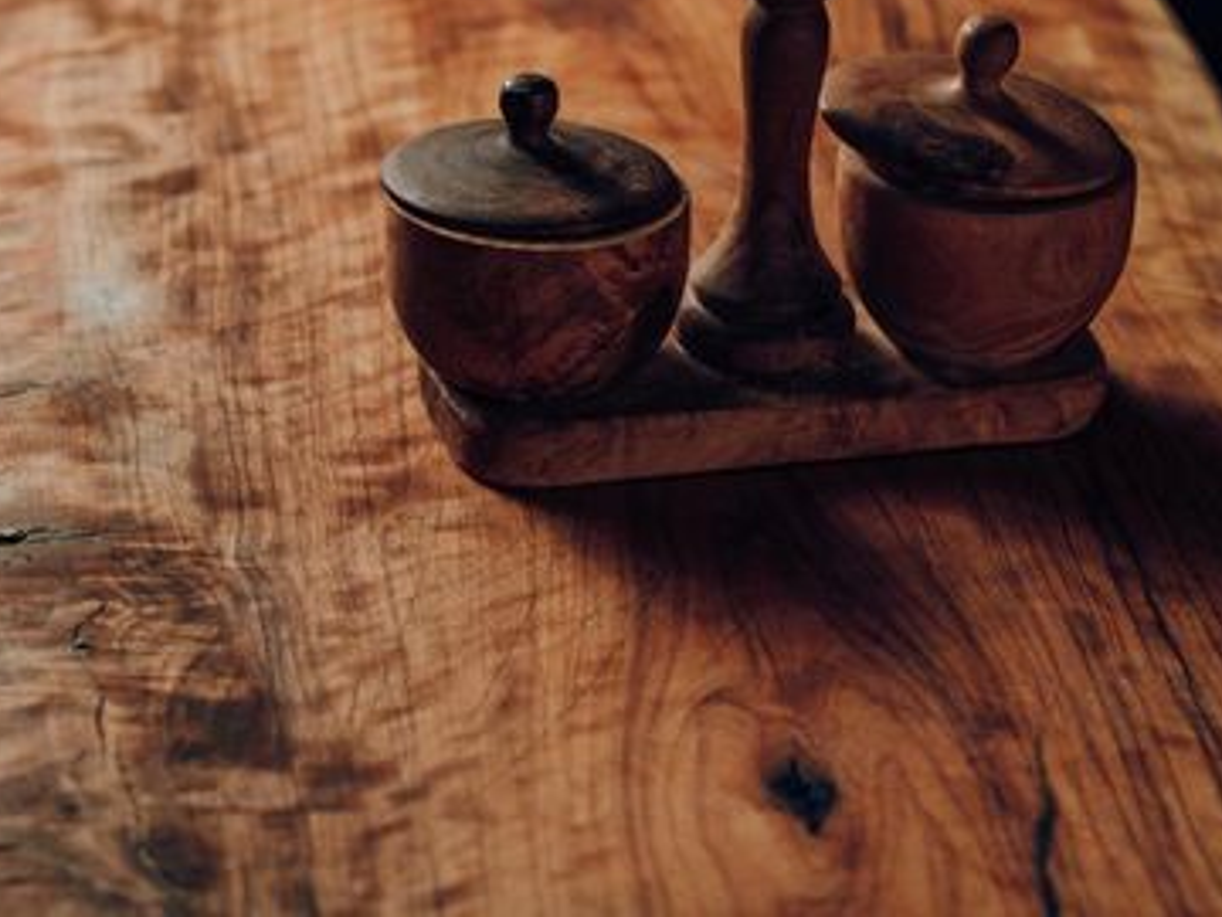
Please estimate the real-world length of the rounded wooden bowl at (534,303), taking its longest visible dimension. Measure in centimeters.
around 6.6 cm

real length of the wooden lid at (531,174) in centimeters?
around 7.0 cm

